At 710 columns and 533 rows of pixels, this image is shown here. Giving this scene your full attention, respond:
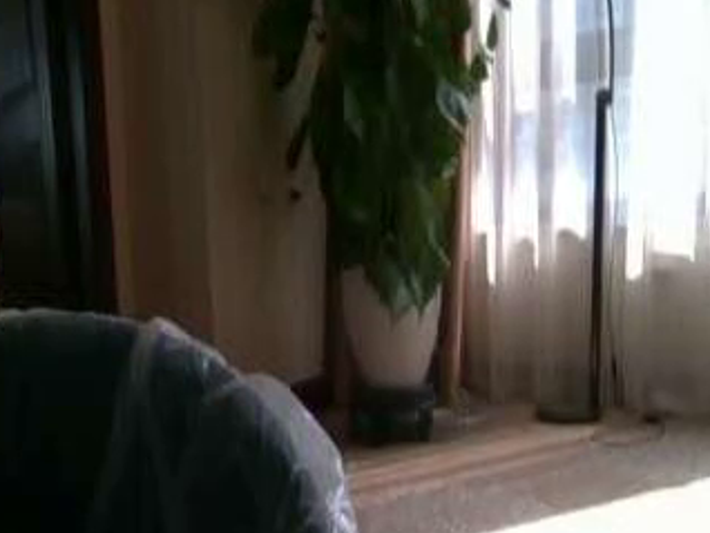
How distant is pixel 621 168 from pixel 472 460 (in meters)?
1.00

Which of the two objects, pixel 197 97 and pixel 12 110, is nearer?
pixel 197 97

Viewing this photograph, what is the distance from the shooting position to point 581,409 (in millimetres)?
2518

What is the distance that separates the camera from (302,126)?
8.307 feet

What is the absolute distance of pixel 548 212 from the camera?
2745mm

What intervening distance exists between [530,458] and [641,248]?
0.79 meters

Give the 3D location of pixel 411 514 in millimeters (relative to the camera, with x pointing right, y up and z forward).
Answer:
(133, -448, 1725)

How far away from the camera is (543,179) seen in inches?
108.40

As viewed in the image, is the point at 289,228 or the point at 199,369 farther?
the point at 289,228

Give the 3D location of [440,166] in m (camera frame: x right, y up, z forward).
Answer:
(0.236, 0.206, 2.139)

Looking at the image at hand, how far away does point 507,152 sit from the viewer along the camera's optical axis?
2.83m

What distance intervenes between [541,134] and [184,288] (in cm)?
135.1

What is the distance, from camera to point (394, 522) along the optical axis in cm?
166.8

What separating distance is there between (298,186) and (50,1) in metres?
0.96

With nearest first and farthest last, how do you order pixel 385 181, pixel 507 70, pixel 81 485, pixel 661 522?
pixel 81 485 < pixel 661 522 < pixel 385 181 < pixel 507 70

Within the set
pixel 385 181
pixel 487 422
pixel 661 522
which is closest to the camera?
pixel 661 522

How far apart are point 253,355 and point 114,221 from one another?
0.59 m

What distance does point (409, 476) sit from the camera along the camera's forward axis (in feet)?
6.53

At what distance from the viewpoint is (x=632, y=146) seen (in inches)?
100.78

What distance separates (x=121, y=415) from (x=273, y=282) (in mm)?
2304

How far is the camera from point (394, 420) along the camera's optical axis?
7.540 ft

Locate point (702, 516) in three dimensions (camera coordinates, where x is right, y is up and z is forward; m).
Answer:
(0.766, -0.420, 1.637)

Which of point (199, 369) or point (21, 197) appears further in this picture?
point (21, 197)
